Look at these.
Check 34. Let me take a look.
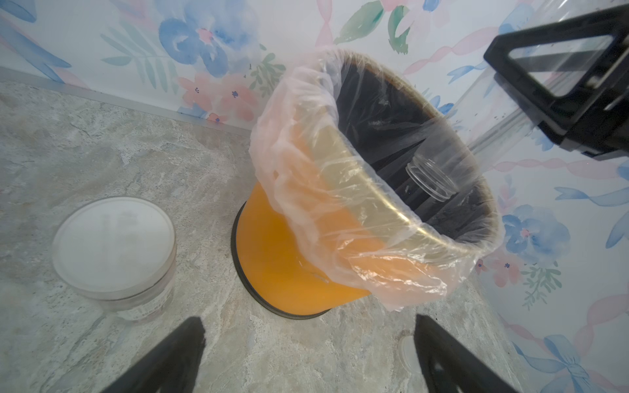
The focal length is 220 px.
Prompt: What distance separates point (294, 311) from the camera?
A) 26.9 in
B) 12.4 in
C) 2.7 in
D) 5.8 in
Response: B

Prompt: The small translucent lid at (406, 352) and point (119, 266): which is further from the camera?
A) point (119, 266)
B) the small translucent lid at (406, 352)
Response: B

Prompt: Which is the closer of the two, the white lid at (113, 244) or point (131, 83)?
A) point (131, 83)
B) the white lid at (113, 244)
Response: B

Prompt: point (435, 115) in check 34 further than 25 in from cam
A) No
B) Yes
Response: A

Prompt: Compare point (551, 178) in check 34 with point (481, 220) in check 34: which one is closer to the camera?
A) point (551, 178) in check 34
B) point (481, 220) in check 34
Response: B

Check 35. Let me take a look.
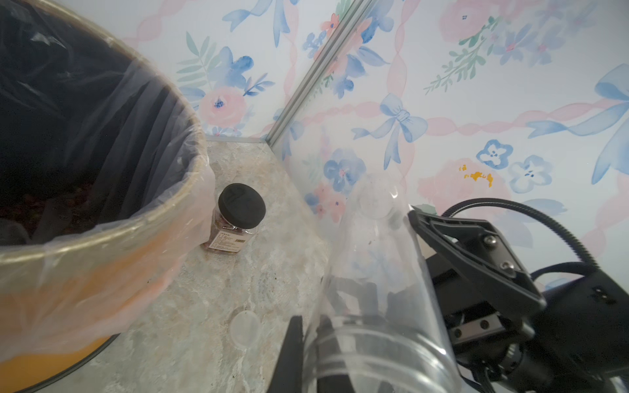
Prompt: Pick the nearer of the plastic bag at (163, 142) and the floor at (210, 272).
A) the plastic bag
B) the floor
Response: A

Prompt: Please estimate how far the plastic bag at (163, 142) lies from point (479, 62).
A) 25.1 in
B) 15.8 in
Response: A

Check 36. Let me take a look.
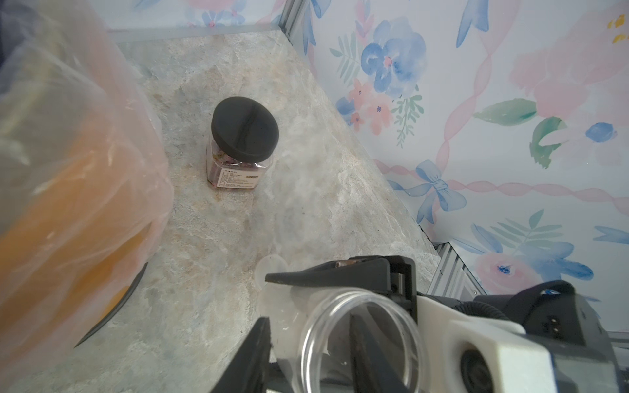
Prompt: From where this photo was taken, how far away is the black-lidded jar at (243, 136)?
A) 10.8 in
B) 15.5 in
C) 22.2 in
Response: A

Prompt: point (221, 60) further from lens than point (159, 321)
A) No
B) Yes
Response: B

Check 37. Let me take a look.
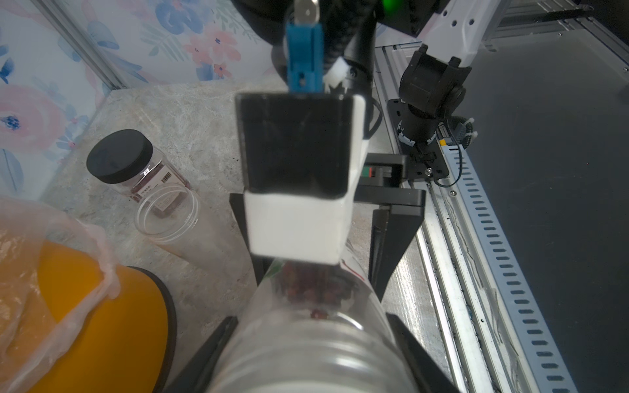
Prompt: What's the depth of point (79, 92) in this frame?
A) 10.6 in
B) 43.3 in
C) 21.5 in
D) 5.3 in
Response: C

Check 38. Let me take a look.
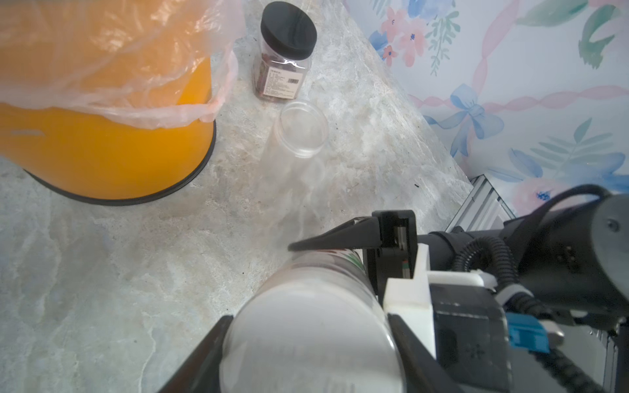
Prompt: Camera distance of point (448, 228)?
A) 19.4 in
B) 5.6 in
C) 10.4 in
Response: A

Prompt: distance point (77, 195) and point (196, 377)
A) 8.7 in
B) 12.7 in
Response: B

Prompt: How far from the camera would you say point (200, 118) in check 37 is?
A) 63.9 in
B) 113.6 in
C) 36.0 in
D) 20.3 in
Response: D

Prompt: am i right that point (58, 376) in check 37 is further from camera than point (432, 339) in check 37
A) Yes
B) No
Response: B

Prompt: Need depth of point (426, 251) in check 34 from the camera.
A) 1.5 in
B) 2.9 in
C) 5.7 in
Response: C

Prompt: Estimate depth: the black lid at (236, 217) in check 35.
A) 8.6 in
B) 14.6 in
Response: B

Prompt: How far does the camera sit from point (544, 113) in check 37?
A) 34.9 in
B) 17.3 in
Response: B

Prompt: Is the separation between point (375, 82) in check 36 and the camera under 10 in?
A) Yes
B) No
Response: B

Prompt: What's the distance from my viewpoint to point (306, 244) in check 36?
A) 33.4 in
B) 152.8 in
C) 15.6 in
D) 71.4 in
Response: C

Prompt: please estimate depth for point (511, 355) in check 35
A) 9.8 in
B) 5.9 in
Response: B

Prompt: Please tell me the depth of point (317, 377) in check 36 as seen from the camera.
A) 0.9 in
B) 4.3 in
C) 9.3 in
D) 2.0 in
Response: B

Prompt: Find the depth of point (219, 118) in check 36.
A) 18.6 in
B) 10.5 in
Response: B

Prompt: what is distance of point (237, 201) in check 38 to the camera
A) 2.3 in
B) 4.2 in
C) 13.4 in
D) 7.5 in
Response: C

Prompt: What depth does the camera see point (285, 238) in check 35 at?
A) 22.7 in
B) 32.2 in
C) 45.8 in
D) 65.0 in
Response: A

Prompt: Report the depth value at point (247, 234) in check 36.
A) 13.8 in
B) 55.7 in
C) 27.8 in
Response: A

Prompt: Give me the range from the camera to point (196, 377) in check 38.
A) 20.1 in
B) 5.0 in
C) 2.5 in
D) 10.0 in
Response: C

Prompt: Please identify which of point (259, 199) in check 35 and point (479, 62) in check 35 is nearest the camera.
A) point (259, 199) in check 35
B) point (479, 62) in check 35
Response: A

